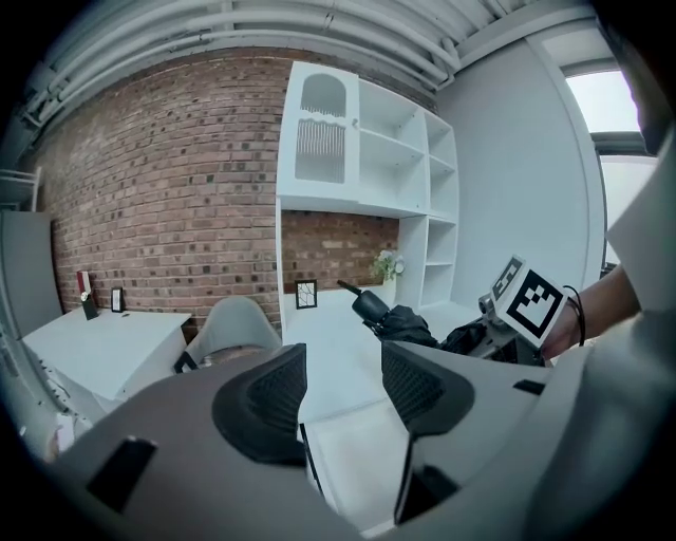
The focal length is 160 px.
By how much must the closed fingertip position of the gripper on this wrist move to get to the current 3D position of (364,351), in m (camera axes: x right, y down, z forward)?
(0.073, 0.222, 0.372)

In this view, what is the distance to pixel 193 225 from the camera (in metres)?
0.618

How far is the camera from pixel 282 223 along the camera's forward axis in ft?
2.549

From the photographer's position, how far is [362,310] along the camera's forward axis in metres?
0.220

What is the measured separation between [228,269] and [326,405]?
752mm

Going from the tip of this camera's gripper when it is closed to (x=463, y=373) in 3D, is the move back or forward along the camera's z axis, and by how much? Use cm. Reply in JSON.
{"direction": "back", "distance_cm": 6.5}

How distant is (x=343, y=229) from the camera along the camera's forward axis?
898mm

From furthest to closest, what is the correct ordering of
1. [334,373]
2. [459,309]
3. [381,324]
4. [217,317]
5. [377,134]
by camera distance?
[459,309]
[217,317]
[377,134]
[334,373]
[381,324]

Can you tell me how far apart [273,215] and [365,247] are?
0.563 metres

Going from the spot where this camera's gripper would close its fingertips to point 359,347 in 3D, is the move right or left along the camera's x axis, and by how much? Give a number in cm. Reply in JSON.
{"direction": "right", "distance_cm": 5.8}

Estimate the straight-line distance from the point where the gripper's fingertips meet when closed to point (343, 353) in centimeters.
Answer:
42.5

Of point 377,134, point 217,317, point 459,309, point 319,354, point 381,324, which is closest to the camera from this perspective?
point 381,324

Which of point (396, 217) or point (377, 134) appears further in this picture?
point (396, 217)

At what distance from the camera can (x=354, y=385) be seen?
0.348 meters

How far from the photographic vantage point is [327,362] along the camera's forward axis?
42.8cm

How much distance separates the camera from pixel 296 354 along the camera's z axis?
8.1 cm

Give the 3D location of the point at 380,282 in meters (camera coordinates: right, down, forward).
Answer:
(0.274, 0.105, 1.056)

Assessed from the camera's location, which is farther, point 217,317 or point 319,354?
point 217,317

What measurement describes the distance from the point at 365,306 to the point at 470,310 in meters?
0.908

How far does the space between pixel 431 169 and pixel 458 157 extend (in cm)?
41.1

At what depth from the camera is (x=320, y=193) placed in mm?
517

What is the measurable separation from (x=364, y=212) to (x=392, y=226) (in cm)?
29.8

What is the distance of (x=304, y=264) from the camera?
2.809 feet

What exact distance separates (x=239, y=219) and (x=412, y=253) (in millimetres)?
926

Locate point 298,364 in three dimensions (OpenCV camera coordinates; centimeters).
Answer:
(-2.4, 5.6, 8.2)

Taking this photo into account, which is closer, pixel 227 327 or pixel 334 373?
pixel 334 373

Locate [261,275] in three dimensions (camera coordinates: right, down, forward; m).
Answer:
(-0.413, 0.042, 0.785)
